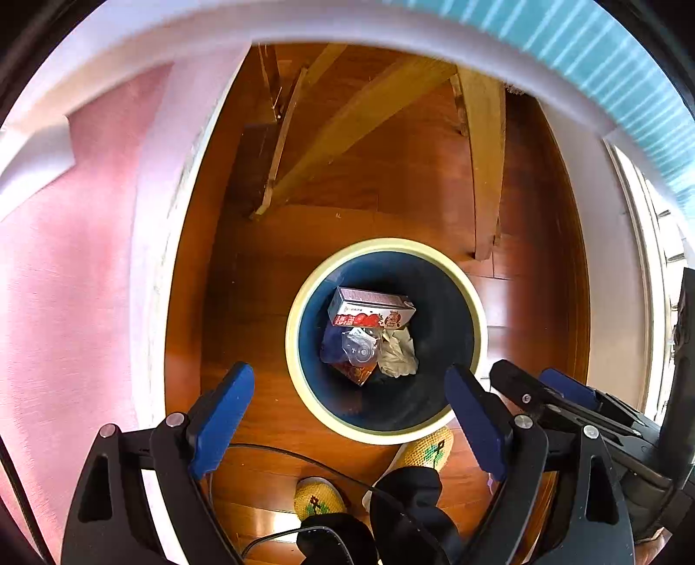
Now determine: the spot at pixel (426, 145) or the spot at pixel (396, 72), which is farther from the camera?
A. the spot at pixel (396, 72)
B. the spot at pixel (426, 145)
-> B
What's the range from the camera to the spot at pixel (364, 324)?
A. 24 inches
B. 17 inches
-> B
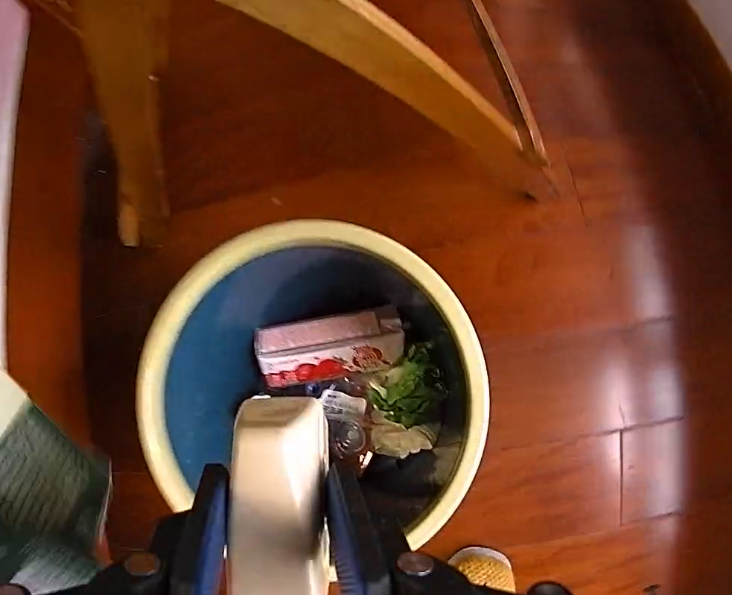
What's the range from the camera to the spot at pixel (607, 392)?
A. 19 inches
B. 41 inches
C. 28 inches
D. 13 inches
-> A
